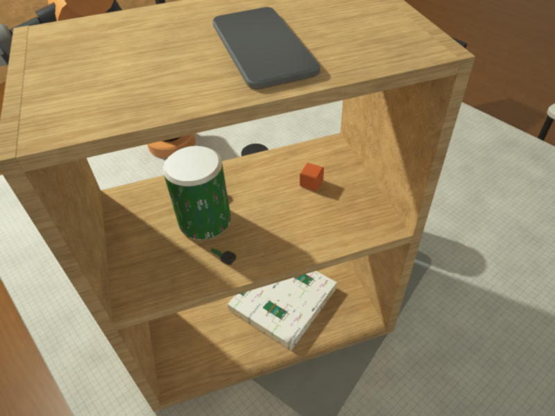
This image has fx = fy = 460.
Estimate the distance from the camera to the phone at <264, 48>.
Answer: 44.9 cm
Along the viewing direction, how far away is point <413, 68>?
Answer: 42.9 cm
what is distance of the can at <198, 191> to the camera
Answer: 56.3 cm
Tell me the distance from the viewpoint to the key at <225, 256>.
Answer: 60.9 cm
